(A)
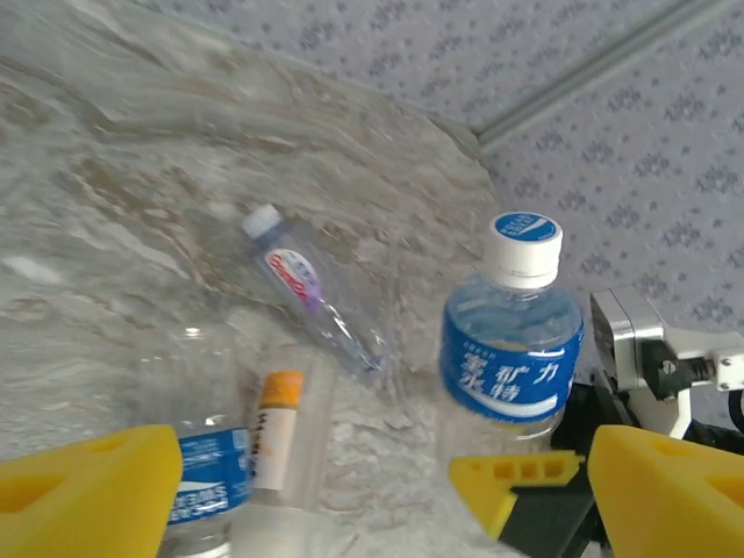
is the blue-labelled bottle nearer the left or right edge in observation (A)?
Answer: Right.
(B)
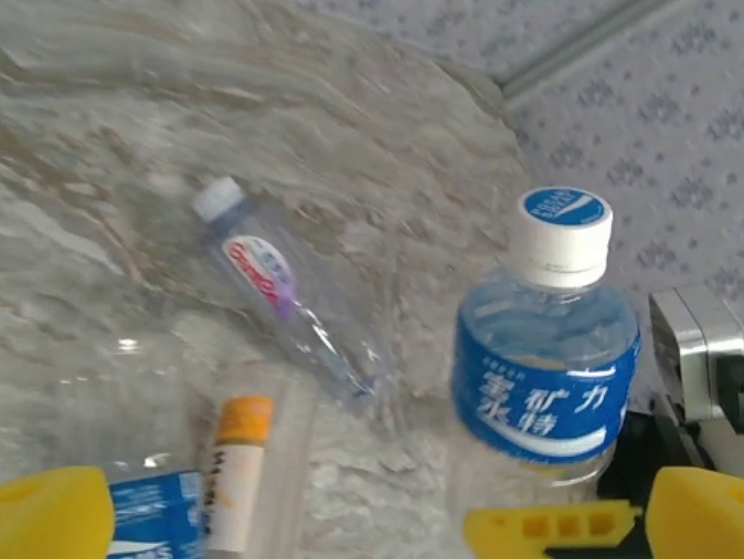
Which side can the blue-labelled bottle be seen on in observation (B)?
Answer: Right.
